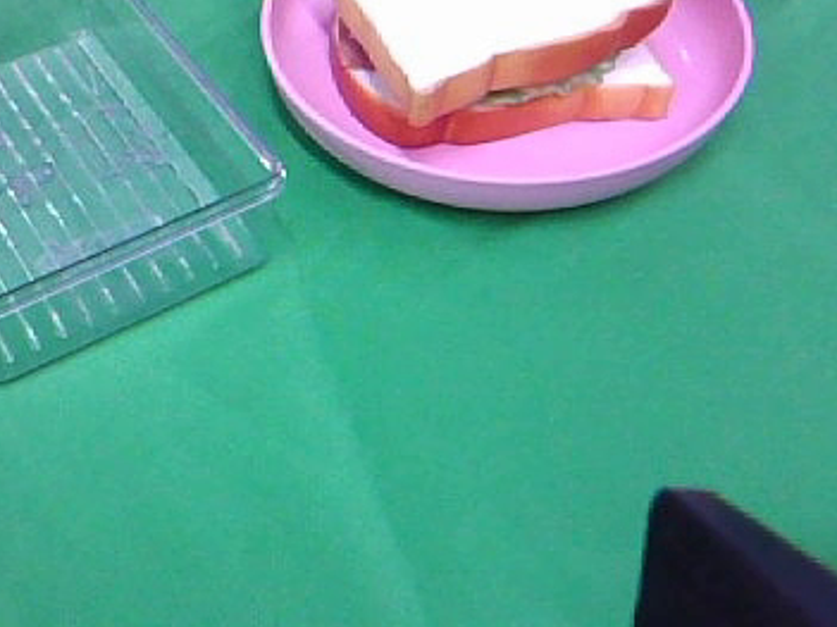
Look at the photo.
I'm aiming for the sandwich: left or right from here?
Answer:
Right
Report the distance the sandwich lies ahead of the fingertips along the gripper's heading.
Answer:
15.1 in
